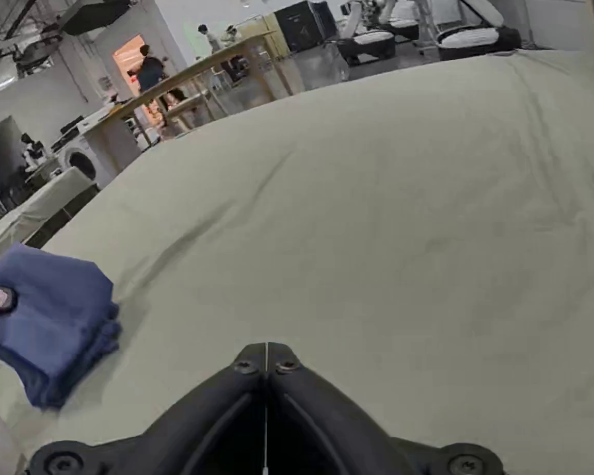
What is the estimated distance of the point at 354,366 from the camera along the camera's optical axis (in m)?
0.20

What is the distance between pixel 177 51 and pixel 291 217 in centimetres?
719.7

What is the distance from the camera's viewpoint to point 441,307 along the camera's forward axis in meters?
0.21

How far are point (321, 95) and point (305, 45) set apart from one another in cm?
730.1

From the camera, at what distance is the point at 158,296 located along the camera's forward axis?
0.34 m

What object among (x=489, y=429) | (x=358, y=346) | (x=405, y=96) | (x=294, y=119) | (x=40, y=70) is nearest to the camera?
(x=489, y=429)

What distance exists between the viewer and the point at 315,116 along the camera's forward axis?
0.68m

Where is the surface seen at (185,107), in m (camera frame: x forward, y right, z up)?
(2.786, -1.179, 1.399)

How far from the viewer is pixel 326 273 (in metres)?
0.28

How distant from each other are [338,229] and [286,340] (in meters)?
0.14

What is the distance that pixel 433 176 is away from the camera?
344mm

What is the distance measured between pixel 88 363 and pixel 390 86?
85.6 centimetres

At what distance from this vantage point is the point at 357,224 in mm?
326

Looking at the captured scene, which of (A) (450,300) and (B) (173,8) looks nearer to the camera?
(A) (450,300)

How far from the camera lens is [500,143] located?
34.5cm

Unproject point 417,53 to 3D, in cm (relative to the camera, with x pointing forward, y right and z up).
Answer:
(290.0, 150.6, 217.3)

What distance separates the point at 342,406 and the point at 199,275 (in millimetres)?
303

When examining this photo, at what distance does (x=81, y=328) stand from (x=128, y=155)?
2.75 metres

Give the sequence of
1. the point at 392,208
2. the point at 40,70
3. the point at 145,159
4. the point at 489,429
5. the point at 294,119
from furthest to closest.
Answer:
the point at 40,70, the point at 145,159, the point at 294,119, the point at 392,208, the point at 489,429

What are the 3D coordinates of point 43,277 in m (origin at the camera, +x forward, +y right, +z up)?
(0.278, -0.322, -0.057)

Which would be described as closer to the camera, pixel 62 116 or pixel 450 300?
pixel 450 300

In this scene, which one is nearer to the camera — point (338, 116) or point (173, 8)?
point (338, 116)

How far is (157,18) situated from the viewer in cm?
493.5
